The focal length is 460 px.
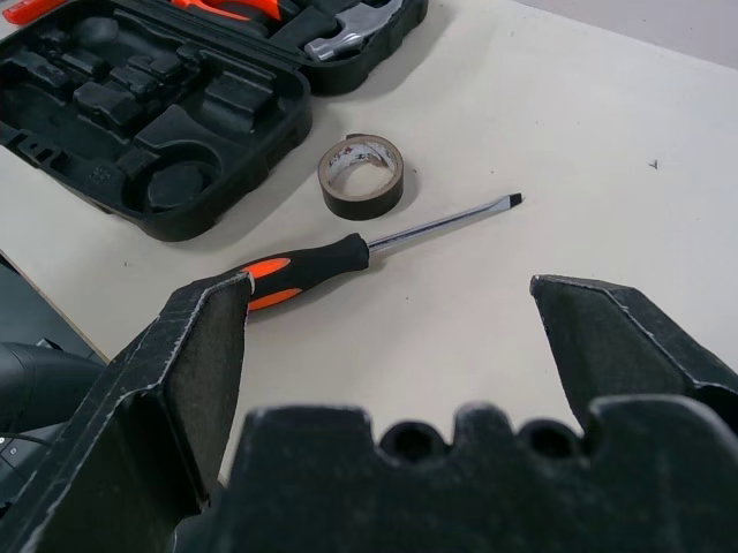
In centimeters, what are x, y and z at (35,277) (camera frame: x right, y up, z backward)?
(-18.6, -0.2, -25.8)

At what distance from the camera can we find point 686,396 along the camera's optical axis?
5.9cm

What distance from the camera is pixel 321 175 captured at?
0.854 ft

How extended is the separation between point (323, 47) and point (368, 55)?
1.30 inches

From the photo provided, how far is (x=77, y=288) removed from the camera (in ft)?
0.82

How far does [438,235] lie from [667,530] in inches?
8.29

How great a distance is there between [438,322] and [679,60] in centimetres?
24.8

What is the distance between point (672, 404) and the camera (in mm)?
52

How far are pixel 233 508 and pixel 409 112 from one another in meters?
0.28

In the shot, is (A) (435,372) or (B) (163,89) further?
(B) (163,89)

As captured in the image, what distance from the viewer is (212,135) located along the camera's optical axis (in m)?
0.28

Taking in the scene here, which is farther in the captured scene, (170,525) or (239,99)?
(239,99)

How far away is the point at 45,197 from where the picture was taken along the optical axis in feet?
0.93

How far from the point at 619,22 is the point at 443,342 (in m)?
0.28

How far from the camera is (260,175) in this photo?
0.27m

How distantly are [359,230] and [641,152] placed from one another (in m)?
0.17

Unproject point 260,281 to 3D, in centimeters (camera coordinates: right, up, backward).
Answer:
(-4.9, -0.4, -21.7)

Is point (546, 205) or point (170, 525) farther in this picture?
point (546, 205)

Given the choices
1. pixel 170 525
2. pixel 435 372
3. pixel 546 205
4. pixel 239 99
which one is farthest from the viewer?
pixel 239 99

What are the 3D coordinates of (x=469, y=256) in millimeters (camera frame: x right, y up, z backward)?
(55, 9, -237)

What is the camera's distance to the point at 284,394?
210 millimetres

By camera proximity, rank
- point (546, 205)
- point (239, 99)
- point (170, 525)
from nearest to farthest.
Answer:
point (170, 525), point (546, 205), point (239, 99)

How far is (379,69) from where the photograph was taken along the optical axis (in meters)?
0.32
